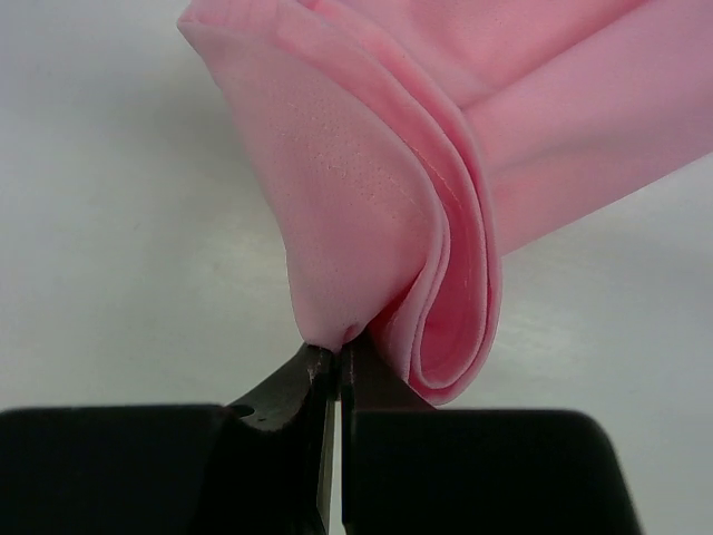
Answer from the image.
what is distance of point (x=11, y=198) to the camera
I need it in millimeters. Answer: About 184 millimeters
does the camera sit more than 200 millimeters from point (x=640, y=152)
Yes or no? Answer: No
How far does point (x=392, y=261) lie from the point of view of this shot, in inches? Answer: About 4.7 inches
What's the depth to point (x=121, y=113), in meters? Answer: About 0.169 meters
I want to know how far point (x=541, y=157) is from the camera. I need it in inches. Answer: About 5.9 inches
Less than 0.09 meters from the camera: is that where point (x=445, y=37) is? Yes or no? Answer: No
